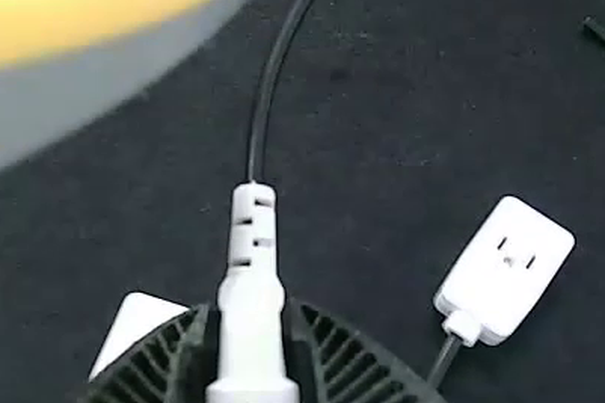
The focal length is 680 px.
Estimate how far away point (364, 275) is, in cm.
25.8
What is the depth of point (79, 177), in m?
0.27
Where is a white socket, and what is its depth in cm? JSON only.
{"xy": [506, 266], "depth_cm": 24.3}
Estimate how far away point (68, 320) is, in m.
0.24
